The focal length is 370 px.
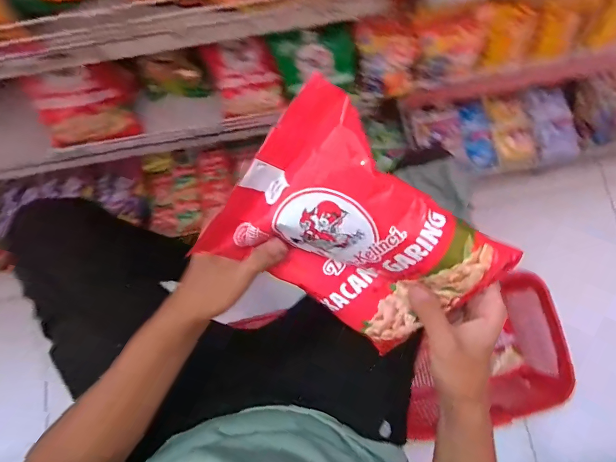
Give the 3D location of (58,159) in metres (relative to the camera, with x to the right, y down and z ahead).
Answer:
(-0.409, -0.118, 0.669)

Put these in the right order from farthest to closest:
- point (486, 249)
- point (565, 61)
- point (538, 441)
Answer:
point (538, 441) > point (565, 61) > point (486, 249)

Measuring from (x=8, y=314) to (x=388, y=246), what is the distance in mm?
1686

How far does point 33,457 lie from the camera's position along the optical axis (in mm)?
369

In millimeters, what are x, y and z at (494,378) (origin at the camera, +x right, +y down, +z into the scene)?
(455, 359, 861)

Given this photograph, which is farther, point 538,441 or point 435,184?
point 538,441

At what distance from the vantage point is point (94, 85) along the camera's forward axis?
0.644m

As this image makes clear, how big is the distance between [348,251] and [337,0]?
0.332m

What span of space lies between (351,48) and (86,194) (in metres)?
0.671

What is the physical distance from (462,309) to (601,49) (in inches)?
25.28

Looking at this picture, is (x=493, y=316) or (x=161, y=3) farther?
(x=161, y=3)

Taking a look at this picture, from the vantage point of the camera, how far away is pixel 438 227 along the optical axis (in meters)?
0.254

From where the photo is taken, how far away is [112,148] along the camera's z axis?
69.3cm

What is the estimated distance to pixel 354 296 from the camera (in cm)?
30.2

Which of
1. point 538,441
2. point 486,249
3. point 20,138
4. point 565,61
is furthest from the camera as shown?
point 538,441

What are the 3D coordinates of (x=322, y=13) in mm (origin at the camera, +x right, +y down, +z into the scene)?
(20, -269, 463)

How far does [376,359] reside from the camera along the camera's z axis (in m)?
0.500

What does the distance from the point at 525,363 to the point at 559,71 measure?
0.640 m

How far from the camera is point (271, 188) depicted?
262 millimetres

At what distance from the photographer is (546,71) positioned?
64.8 cm

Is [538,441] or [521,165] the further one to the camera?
[538,441]

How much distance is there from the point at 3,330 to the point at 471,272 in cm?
175.4

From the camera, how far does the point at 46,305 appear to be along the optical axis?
0.515 m
